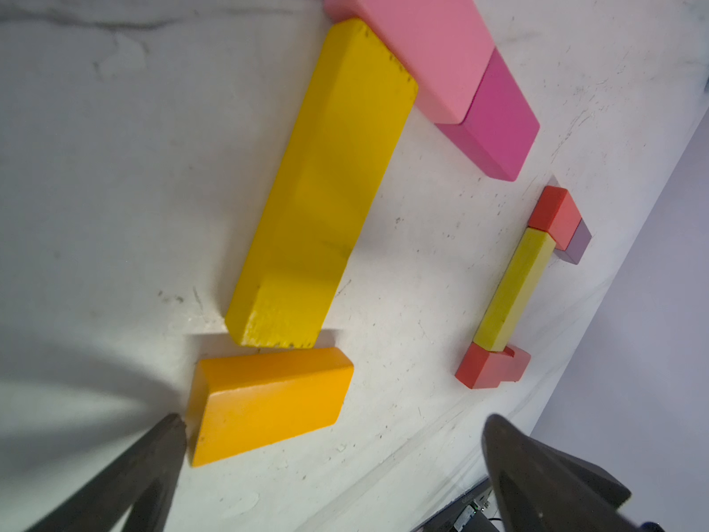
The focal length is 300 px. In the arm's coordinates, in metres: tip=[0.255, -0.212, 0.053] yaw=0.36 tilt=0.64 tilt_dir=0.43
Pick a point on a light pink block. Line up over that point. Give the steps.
Light pink block: pixel (425, 55)
Where the gripper would land: (303, 387)
Error right in the image: about 0.047 m
Error up in the image: about 0.101 m
Image right, in the arm's axes = (cos(yaw), sin(yaw)) = (cos(0.36), sin(0.36)) = (0.936, 0.352)
Image up, in the arm's axes = (-sin(yaw), cos(yaw)) = (-0.352, 0.936)
Move = error right * image right + error up * image up = 0.047 * (0.936, 0.352) + 0.101 * (-0.352, 0.936) = (0.008, 0.111) m
Target = tip + move = (0.255, -0.212) + (0.008, 0.111) = (0.263, -0.101) m
Distance to move = sqrt(0.008^2 + 0.111^2) = 0.111 m
Lined up before moving (within 0.02 m)? 0.111 >= 0.02, so no
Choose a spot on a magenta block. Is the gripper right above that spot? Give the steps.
Magenta block: pixel (494, 123)
Where the gripper would land: (303, 387)
Error right in the image: about 0.095 m
Error up in the image: about 0.083 m
Image right, in the arm's axes = (cos(yaw), sin(yaw)) = (cos(0.36), sin(0.36)) = (0.936, 0.352)
Image up, in the arm's axes = (-sin(yaw), cos(yaw)) = (-0.352, 0.936)
Move = error right * image right + error up * image up = 0.095 * (0.936, 0.352) + 0.083 * (-0.352, 0.936) = (0.060, 0.111) m
Target = tip + move = (0.255, -0.212) + (0.060, 0.111) = (0.315, -0.101) m
Distance to move = sqrt(0.060^2 + 0.111^2) = 0.126 m
Lined up (within 0.02 m)? 0.126 >= 0.02, so no
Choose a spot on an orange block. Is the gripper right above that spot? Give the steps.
Orange block: pixel (273, 405)
Where the gripper would land: (303, 387)
Error right in the image: about -0.012 m
Error up in the image: about -0.001 m
Image right, in the arm's axes = (cos(yaw), sin(yaw)) = (cos(0.36), sin(0.36)) = (0.936, 0.352)
Image up, in the arm's axes = (-sin(yaw), cos(yaw)) = (-0.352, 0.936)
Move = error right * image right + error up * image up = -0.012 * (0.936, 0.352) + (-0.001) * (-0.352, 0.936) = (-0.011, -0.005) m
Target = tip + move = (0.255, -0.212) + (-0.011, -0.005) = (0.244, -0.217) m
Distance to move = sqrt((-0.011)^2 + (-0.005)^2) = 0.012 m
Lined up (within 0.02 m)? 0.012 < 0.02, so yes
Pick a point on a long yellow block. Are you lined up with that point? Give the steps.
Long yellow block: pixel (323, 185)
Where the gripper would land: (303, 387)
Error right in the image: about 0.010 m
Error up in the image: about 0.068 m
Image right, in the arm's axes = (cos(yaw), sin(yaw)) = (cos(0.36), sin(0.36)) = (0.936, 0.352)
Image up, in the arm's axes = (-sin(yaw), cos(yaw)) = (-0.352, 0.936)
Move = error right * image right + error up * image up = 0.010 * (0.936, 0.352) + 0.068 * (-0.352, 0.936) = (-0.015, 0.067) m
Target = tip + move = (0.255, -0.212) + (-0.015, 0.067) = (0.240, -0.145) m
Distance to move = sqrt((-0.015)^2 + 0.067^2) = 0.069 m
Lined up (within 0.02 m)? 0.069 >= 0.02, so no
